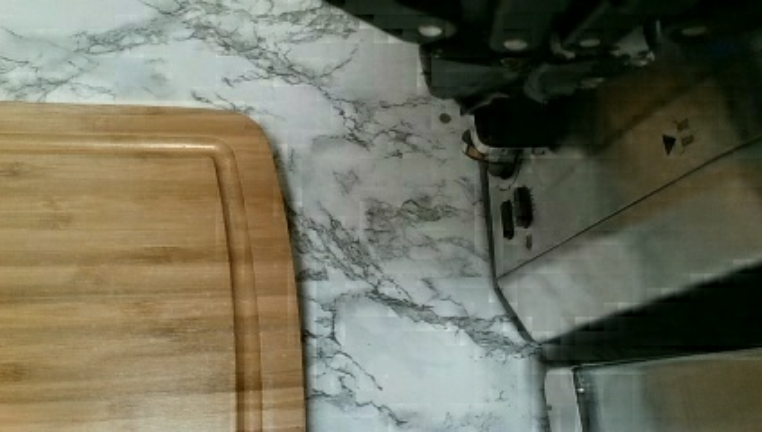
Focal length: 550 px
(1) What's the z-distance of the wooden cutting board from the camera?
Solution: 0.225 meters
